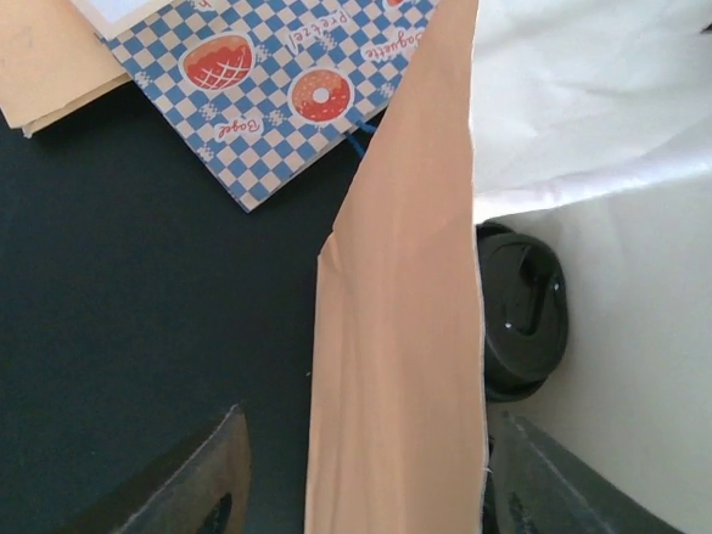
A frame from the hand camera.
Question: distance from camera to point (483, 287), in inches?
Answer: about 8.5 in

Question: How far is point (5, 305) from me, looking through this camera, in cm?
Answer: about 33.5 cm

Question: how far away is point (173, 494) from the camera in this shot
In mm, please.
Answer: about 62 mm

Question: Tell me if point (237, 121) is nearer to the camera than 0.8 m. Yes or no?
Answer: yes

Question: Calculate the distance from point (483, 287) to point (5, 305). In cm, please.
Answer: about 32.5 cm

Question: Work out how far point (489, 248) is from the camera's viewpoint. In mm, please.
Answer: about 224 mm

